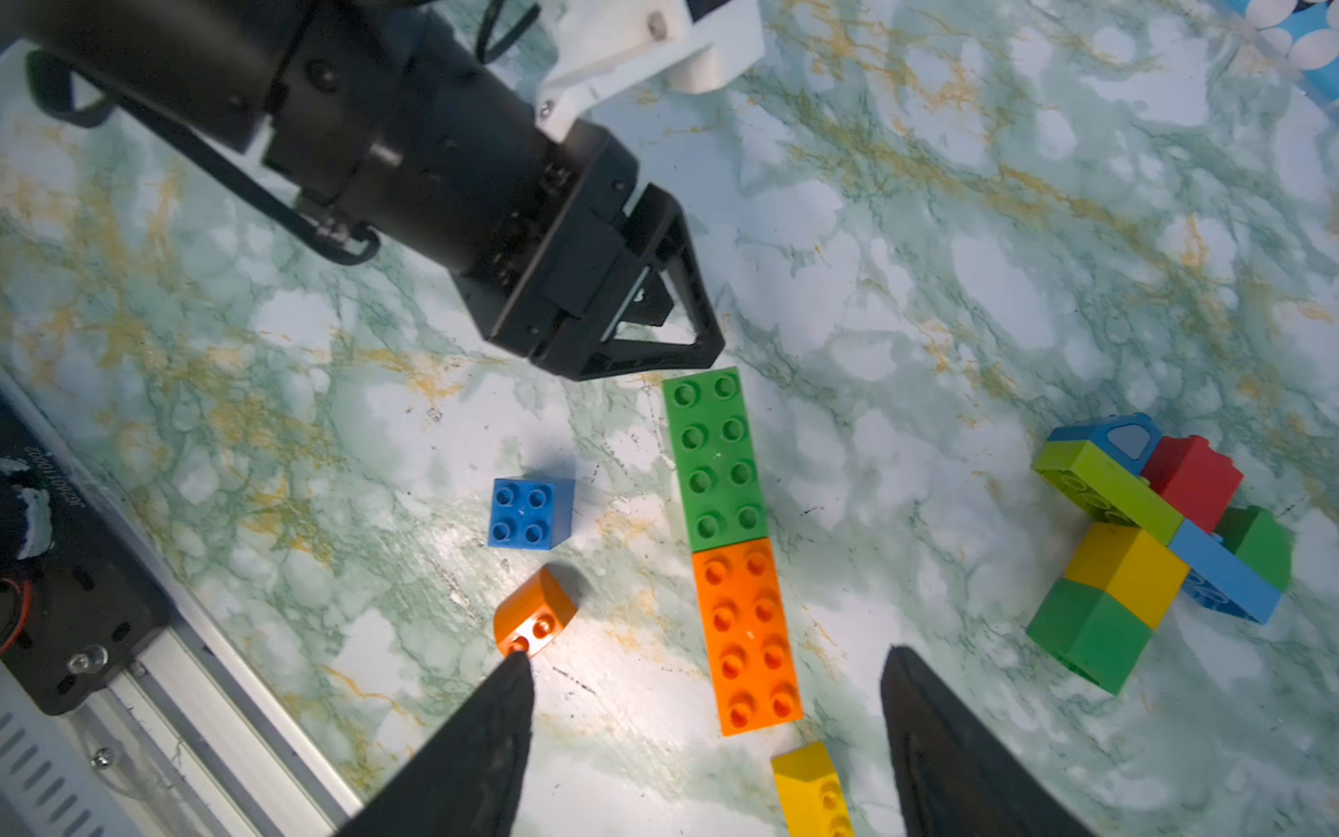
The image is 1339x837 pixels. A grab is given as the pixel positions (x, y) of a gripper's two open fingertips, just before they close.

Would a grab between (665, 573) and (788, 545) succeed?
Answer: Yes

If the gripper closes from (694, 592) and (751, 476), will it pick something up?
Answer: No

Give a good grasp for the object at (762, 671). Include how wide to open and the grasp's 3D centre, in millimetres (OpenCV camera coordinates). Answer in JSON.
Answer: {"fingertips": [[663, 545], [782, 521]], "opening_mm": 54, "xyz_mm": [12, 51, 208]}

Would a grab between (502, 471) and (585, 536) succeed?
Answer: Yes

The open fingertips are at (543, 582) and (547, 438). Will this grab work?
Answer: Yes

